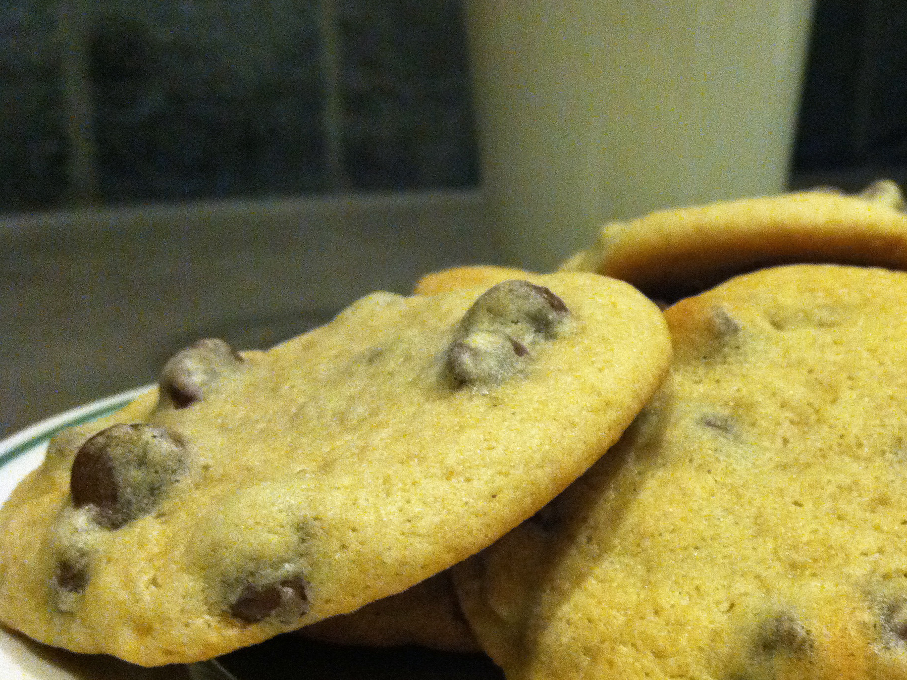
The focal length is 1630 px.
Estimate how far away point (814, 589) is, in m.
0.14
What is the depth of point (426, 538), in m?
0.14
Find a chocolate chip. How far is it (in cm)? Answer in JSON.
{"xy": [502, 332], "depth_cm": 15.6}
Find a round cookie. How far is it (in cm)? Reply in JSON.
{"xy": [858, 555], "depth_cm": 14.8}
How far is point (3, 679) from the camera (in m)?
0.15
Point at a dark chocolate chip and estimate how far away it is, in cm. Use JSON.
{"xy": [125, 472], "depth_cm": 15.3}
